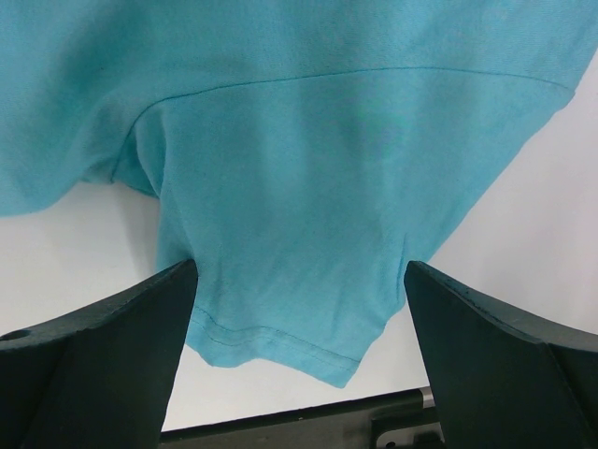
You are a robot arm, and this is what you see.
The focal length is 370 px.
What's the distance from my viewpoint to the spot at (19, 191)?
13.9 cm
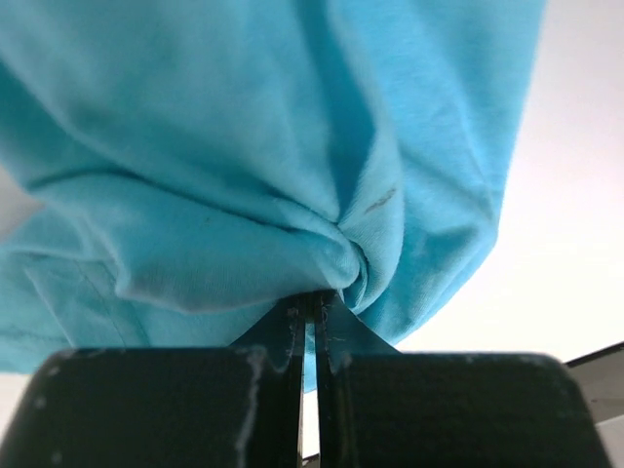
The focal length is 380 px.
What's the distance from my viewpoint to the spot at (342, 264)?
14.6 cm
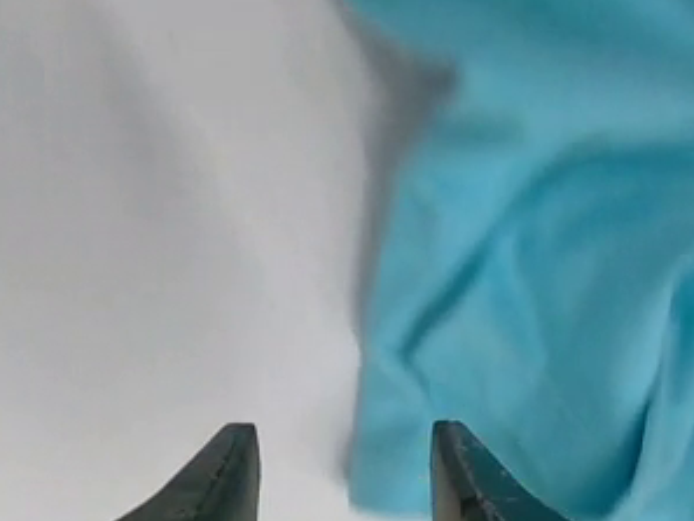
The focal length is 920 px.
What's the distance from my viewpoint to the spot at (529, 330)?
23.3 cm
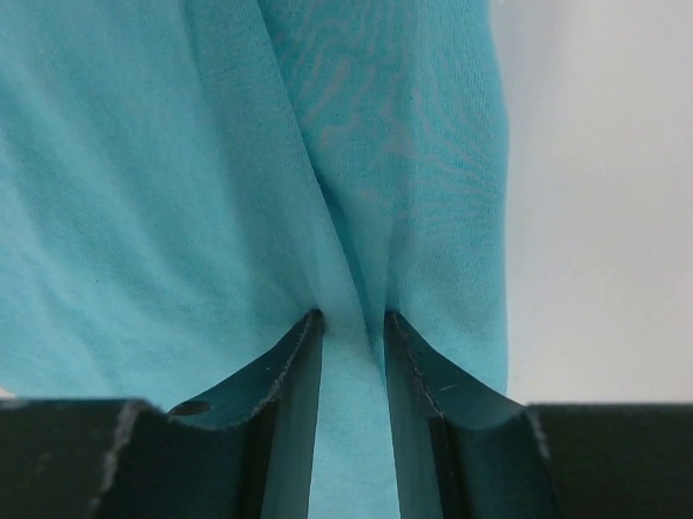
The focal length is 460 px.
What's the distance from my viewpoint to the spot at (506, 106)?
12.1 cm
